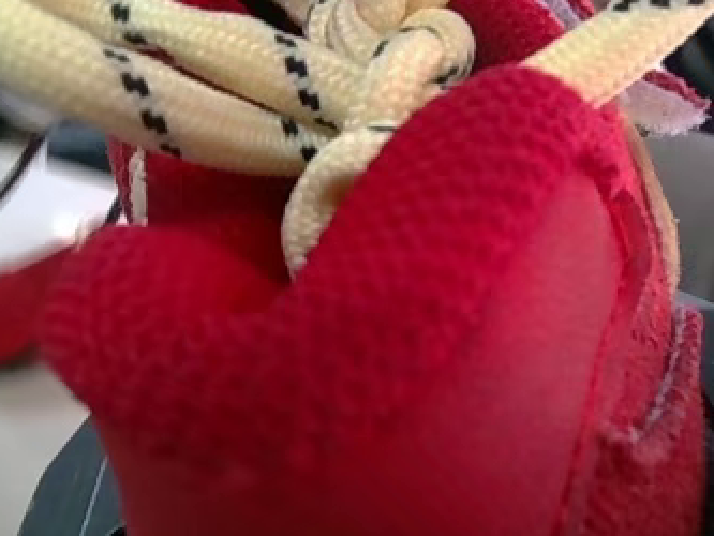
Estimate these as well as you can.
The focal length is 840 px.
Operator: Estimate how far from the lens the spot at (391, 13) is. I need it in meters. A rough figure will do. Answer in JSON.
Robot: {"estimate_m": 0.07}
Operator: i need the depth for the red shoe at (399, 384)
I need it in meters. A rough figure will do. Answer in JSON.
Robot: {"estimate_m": 0.06}
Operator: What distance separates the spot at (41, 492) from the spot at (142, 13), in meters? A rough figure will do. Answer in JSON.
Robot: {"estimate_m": 0.04}
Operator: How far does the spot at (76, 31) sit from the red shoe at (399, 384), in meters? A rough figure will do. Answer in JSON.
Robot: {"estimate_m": 0.03}
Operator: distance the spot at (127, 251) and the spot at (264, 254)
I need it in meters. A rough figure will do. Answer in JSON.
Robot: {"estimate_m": 0.01}
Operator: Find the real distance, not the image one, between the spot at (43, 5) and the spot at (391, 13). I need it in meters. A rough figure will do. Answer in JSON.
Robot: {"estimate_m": 0.03}
